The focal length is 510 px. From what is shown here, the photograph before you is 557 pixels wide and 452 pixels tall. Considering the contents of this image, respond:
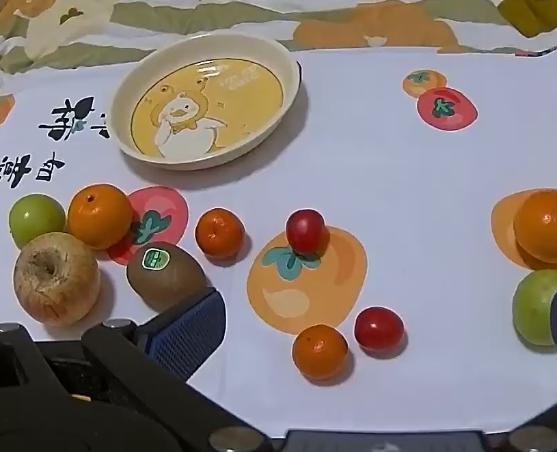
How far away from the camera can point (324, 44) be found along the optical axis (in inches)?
33.11

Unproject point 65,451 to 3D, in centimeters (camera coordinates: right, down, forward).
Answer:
(-2.8, 2.9, 5.6)

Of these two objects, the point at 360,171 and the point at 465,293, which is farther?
the point at 360,171

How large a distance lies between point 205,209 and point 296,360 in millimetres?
167

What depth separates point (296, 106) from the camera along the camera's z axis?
50.4 centimetres

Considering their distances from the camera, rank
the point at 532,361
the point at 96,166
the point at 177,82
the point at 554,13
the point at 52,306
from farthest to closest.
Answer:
the point at 554,13 > the point at 177,82 > the point at 96,166 > the point at 52,306 > the point at 532,361

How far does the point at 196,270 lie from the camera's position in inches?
15.00

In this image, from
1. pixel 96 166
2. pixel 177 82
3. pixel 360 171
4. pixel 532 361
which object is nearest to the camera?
pixel 532 361

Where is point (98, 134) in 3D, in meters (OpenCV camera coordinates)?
(-0.199, -0.093, 0.527)

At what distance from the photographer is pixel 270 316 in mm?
376

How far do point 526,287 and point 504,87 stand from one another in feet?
0.855

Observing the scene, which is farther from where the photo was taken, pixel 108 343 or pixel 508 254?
pixel 508 254

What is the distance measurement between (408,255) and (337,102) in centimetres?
18.9

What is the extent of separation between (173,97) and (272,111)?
0.387ft

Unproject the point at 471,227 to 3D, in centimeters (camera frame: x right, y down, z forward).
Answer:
(15.5, 0.3, 39.1)

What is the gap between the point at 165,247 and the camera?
15.06 inches

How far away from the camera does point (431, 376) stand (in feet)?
1.075

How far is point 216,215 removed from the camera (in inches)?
15.59

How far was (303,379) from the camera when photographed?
0.343 m

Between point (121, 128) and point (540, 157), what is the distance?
0.409 metres

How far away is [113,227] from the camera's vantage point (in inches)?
16.36

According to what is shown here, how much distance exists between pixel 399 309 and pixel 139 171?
10.93 inches

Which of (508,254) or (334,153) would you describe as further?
(334,153)
